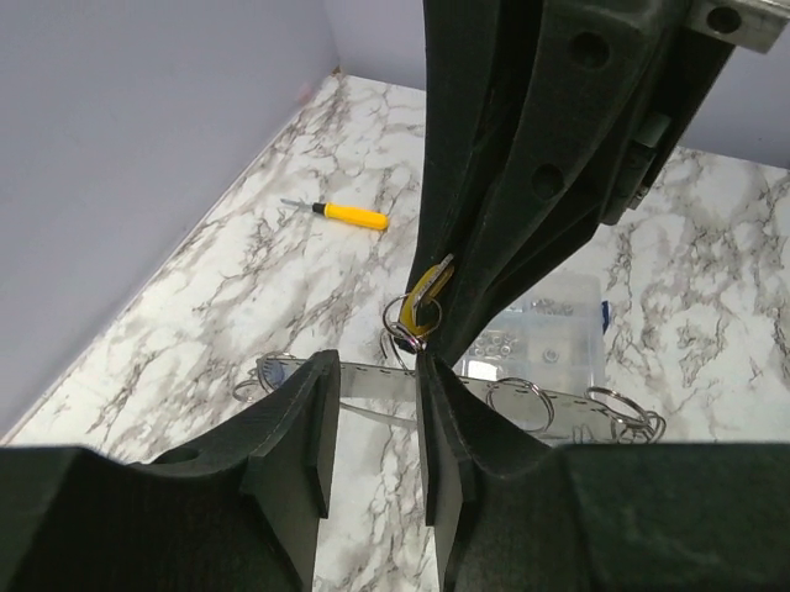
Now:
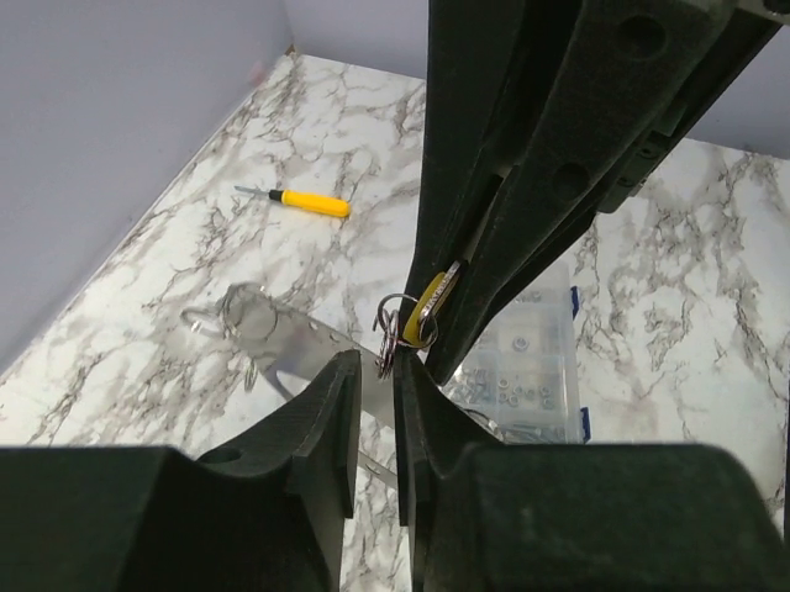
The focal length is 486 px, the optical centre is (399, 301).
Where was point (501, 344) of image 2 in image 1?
[531, 355]
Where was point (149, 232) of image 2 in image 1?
[202, 241]
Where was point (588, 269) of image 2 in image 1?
[621, 285]
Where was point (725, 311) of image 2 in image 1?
[762, 330]
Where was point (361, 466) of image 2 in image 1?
[391, 468]
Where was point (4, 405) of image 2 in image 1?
[68, 395]
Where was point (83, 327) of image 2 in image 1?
[139, 327]
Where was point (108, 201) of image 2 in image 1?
[165, 212]
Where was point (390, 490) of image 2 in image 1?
[419, 491]
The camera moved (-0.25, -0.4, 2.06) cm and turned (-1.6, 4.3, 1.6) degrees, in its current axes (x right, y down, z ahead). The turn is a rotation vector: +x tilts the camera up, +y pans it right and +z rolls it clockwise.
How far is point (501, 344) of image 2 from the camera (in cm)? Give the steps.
Same point in image 1: (531, 355)
Lens distortion: small
With the camera's turn undone = (531, 355) rotated by (1.6, -4.3, -1.6) degrees = (493, 337)
Disparity in x = 493 - 501 = -8 px, too small to triangulate
Depth: about 47.1 cm
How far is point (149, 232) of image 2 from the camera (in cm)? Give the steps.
Same point in image 1: (202, 241)
Lens distortion: small
With the camera's turn undone = (202, 241) rotated by (1.6, -4.3, -1.6) degrees = (155, 231)
Disparity in x = 155 - 149 = 6 px, too small to triangulate
Depth: about 57.7 cm
